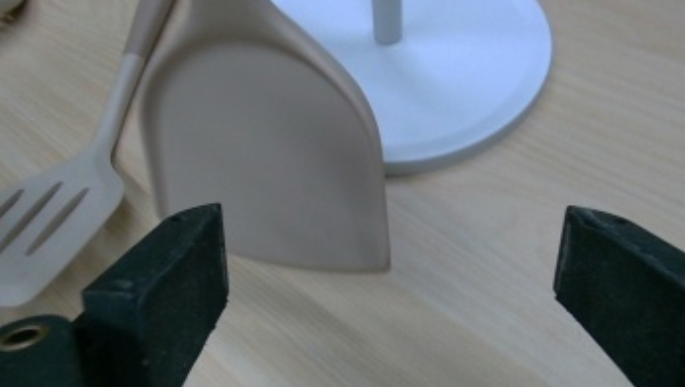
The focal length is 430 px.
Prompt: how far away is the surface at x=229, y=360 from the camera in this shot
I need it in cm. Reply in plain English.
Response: The surface at x=229, y=360 sits about 20.0 cm away.

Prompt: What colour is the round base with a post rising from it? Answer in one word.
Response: White

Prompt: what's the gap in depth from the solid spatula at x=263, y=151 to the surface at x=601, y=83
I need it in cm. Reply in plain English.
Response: 9.0 cm.

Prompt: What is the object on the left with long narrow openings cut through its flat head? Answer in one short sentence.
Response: It is a slotted spatula.

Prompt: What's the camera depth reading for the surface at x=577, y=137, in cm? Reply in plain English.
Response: Roughly 24.3 cm from the viewpoint.

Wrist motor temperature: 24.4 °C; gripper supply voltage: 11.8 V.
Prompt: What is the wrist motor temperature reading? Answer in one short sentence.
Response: The wrist motor temperature is 24.4 °C.

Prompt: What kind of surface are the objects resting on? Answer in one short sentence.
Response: They are resting on a light surface with a wood-grain look.

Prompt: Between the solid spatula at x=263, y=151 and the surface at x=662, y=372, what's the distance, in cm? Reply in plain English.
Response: I get 14.0 cm.

